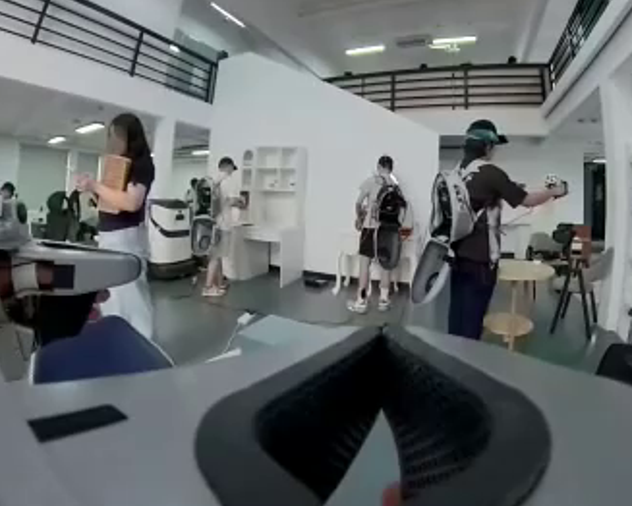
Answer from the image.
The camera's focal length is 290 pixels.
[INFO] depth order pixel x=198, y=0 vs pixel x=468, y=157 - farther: pixel x=198, y=0
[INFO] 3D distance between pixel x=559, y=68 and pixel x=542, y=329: 13.5 ft
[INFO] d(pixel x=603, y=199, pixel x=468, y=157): 22.7 ft
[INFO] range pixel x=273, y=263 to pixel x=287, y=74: 9.6 ft
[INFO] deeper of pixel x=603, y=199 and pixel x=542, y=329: pixel x=603, y=199
